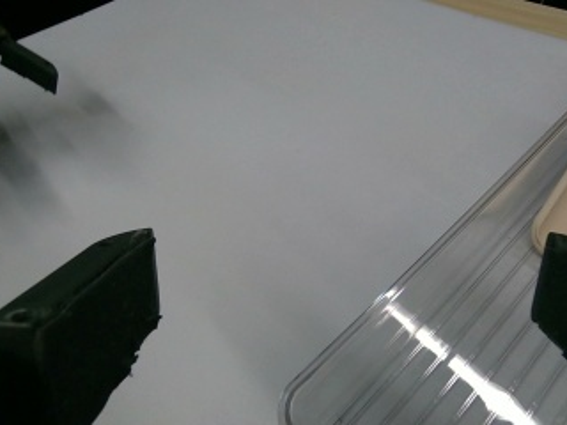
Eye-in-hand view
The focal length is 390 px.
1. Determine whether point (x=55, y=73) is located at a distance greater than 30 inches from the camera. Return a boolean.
false
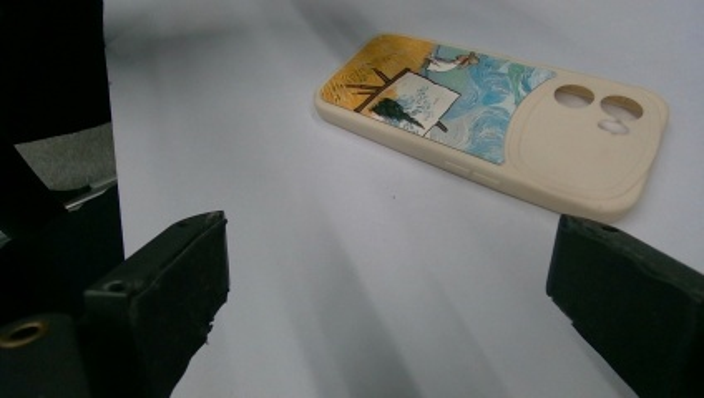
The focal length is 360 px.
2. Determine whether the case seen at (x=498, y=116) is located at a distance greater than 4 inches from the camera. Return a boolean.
true
